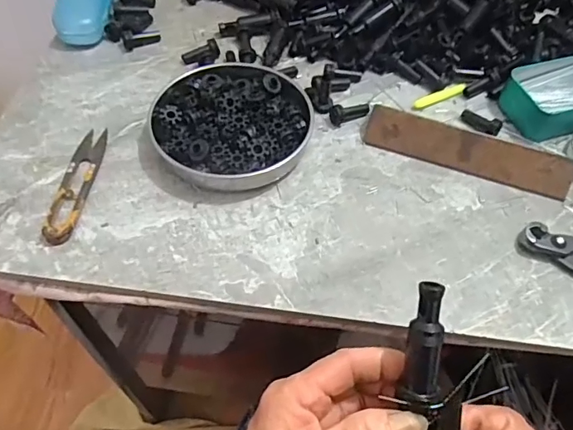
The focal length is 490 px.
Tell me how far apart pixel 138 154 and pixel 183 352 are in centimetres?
76.5

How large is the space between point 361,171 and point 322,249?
0.090 metres

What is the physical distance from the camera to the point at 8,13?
95.2cm

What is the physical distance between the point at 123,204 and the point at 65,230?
0.157 ft

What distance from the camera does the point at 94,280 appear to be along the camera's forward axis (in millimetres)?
369

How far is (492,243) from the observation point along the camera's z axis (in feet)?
1.294

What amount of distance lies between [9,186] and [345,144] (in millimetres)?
289

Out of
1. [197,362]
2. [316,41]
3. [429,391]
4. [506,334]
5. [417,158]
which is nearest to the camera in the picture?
[429,391]

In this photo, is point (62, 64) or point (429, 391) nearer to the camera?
point (429, 391)

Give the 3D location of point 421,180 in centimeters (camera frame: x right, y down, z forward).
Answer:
(12.0, -3.0, 43.0)

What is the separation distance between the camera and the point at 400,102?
491 mm

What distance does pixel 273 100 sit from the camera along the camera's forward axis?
46.0cm

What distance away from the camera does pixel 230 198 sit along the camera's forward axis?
0.414m

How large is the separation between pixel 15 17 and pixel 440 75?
0.853 metres

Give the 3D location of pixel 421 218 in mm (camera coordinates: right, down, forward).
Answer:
(113, 3, 407)

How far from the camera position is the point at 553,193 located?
1.380 ft

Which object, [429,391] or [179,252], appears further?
[179,252]

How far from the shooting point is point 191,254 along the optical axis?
38.1 centimetres

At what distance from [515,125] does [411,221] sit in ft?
0.542

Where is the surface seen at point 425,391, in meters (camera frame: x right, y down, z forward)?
(0.074, 0.094, 0.259)

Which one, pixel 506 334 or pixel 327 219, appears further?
pixel 327 219

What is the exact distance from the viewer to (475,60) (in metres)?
0.523

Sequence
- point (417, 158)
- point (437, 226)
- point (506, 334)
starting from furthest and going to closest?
1. point (417, 158)
2. point (437, 226)
3. point (506, 334)
